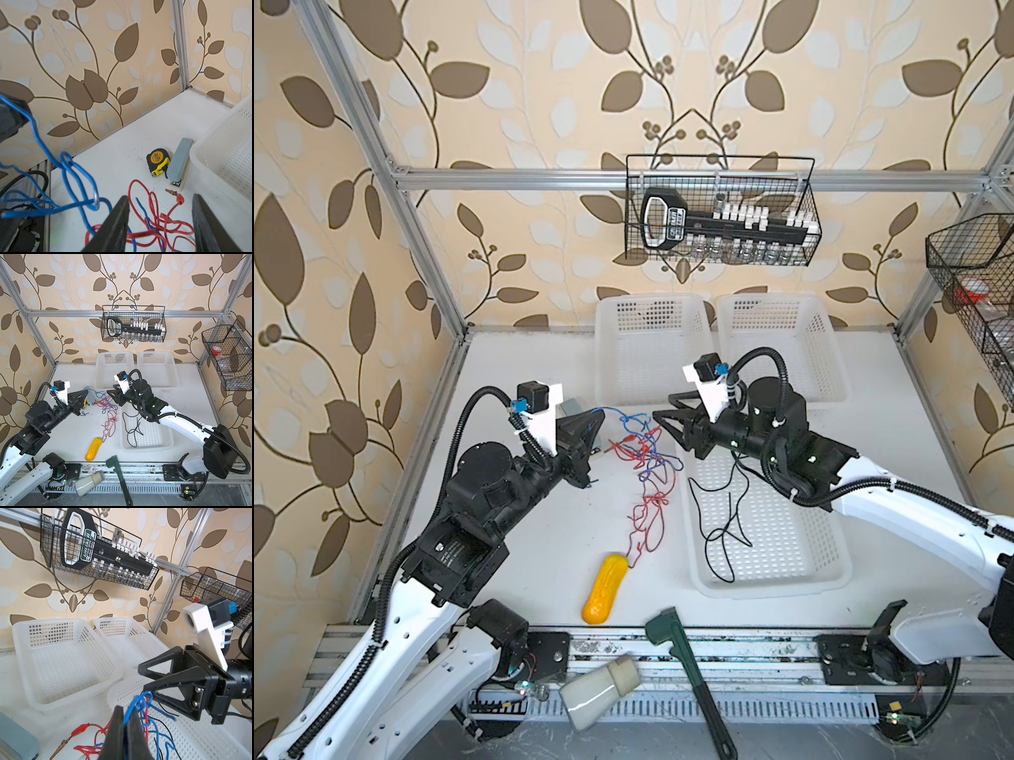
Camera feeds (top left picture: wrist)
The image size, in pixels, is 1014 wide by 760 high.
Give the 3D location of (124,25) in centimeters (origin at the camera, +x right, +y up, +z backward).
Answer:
(0.0, 35.9, -54.5)

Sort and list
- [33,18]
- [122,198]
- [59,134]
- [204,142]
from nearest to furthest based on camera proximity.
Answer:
[122,198] < [204,142] < [33,18] < [59,134]

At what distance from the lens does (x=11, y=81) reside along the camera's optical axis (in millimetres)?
528

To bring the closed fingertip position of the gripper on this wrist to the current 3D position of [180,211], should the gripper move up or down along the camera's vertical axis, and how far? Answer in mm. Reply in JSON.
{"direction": "down", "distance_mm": 145}

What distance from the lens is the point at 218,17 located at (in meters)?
0.417

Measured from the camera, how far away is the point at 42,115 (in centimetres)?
60.0

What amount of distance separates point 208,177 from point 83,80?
0.528 m

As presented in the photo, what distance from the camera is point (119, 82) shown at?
2.082 feet

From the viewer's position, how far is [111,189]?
0.453m

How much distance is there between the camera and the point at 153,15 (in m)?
0.557

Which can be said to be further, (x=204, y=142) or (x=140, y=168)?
(x=140, y=168)

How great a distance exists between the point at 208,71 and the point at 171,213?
54.8cm

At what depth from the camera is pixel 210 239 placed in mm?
57

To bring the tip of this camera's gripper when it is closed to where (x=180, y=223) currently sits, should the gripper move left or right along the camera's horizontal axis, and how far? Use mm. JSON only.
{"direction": "right", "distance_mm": 102}

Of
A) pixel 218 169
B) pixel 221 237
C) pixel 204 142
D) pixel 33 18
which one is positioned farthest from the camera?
pixel 33 18

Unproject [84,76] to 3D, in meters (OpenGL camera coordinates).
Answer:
(-0.147, 0.177, -0.583)

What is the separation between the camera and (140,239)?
32.6 centimetres

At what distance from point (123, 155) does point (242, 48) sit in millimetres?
536

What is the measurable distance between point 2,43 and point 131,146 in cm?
46.2

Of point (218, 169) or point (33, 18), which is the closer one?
point (218, 169)

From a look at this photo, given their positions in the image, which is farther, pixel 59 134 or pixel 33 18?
pixel 59 134

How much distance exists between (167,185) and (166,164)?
53 millimetres

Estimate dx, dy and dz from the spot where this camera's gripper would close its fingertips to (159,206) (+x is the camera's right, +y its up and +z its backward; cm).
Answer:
(6.4, -14.3, -26.3)

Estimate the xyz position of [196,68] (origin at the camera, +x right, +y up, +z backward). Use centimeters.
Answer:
(34.4, 26.3, -62.7)

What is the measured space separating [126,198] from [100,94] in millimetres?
575

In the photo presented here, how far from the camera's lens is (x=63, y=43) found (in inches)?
20.43

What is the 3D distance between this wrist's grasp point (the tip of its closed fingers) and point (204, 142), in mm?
279
